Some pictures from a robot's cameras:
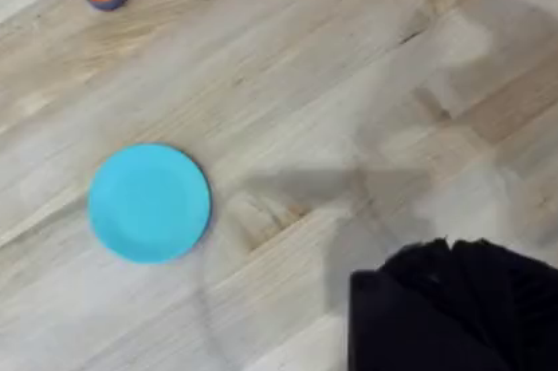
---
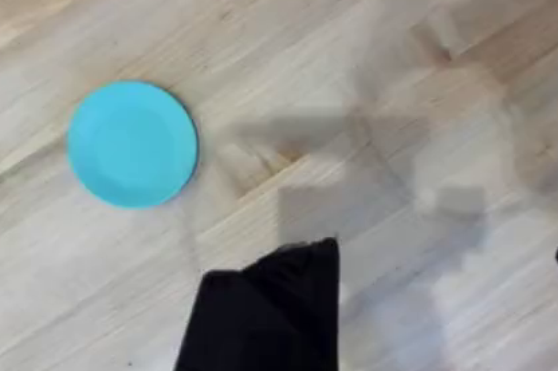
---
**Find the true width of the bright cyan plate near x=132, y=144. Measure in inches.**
about 4.7 inches

